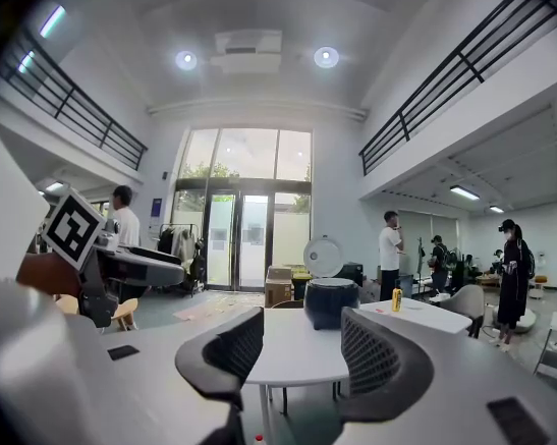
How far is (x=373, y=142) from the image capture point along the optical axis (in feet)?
14.502

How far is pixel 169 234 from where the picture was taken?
4.469m

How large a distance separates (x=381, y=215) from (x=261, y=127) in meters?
5.735

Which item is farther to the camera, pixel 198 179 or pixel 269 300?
pixel 198 179

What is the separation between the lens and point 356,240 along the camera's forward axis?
486.2 centimetres

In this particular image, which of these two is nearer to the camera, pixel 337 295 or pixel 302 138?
pixel 337 295

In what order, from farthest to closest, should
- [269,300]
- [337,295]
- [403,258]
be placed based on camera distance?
[403,258]
[269,300]
[337,295]

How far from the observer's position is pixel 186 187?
5.416 m

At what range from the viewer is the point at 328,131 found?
18.018ft

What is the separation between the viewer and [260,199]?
5.453 m

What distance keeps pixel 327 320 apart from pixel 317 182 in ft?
16.218

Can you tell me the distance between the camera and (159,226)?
15.802 ft

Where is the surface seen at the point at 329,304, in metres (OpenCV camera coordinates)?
(0.296, 0.489, 0.810)

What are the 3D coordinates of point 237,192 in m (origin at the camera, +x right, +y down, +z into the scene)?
(-1.443, -1.046, 5.437)

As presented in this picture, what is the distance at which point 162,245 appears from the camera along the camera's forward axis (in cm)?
440.5

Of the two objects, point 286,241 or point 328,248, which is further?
point 286,241

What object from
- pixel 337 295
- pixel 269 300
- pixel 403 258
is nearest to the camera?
pixel 337 295

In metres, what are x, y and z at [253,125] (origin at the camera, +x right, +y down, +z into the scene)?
(-1.066, -3.839, 5.696)

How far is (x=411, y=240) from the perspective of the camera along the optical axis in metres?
4.935

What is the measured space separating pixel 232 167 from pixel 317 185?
314.6 centimetres

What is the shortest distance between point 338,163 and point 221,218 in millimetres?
4636

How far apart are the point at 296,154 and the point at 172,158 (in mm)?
4707

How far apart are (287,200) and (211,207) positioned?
8.935 feet
